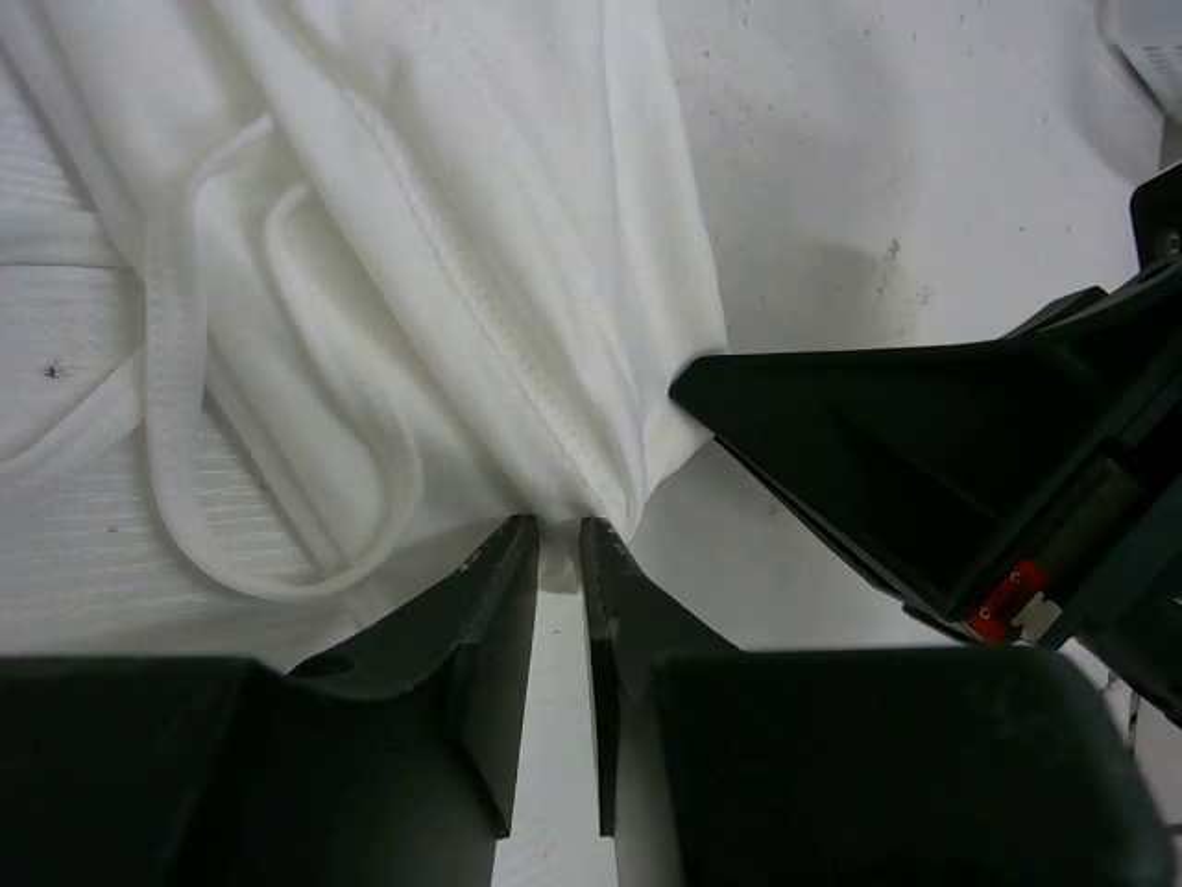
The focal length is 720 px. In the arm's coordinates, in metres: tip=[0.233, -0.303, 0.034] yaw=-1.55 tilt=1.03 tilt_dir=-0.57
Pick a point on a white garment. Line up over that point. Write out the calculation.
White garment: at (409, 230)
Where the gripper would land: (548, 532)
Error right in the image: about -0.031 m
Error up in the image: about 0.058 m
Image right, in the arm's axes = (cos(yaw), sin(yaw)) = (cos(-1.55), sin(-1.55)) = (0.021, -1.000)
Image up, in the arm's axes = (-sin(yaw), cos(yaw)) = (1.000, 0.021)
Move = error right * image right + error up * image up = -0.031 * (0.021, -1.000) + 0.058 * (1.000, 0.021) = (0.057, 0.032) m
New position = tip + move = (0.233, -0.303) + (0.057, 0.032) = (0.290, -0.271) m
Length of the move = sqrt(0.057^2 + 0.032^2) = 0.065 m
Already lined up (within 0.02 m)? 0.065 >= 0.02, so no
